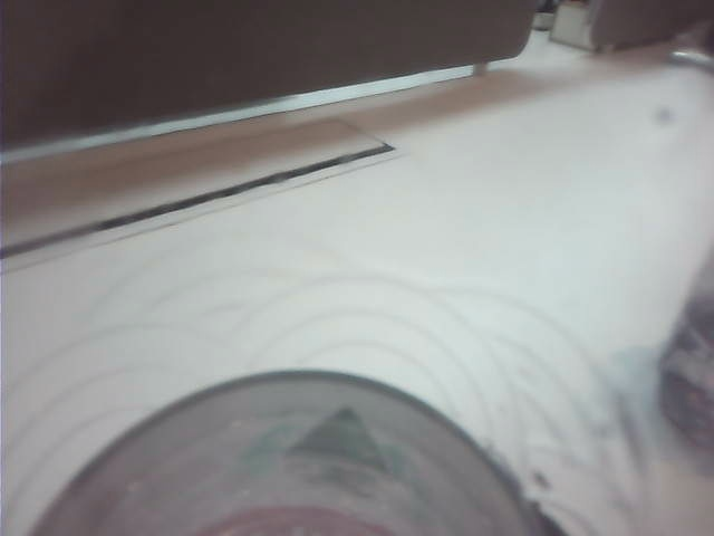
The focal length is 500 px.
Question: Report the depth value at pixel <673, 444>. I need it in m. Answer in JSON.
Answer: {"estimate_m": 0.235}

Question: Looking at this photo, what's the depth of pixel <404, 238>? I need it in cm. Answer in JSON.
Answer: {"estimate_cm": 36.5}

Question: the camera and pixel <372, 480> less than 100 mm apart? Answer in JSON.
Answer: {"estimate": false}

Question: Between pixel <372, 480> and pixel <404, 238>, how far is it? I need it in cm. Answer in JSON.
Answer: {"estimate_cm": 18.3}

